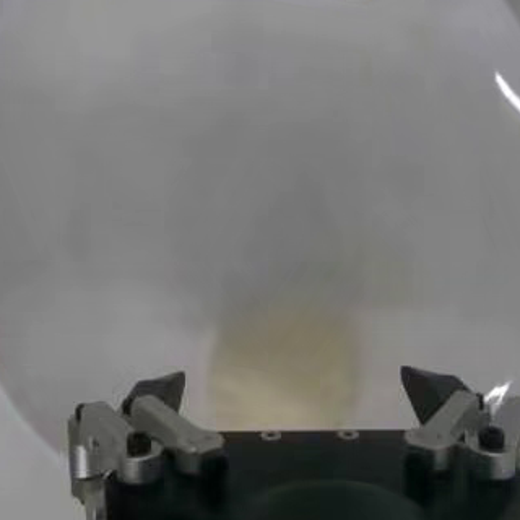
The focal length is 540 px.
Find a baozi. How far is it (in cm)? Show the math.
Pixel: (285, 361)
Edge pixels: (212, 360), (358, 360)
Apparent size = 358 - 212 = 146 px
True size ≈ 8.1 cm
Depth = focal length * true size / apparent size = 540 * 8.1 / 146 = 30.0 cm
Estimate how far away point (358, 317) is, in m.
0.295
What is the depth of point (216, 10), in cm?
26.3
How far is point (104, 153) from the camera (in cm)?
25.8
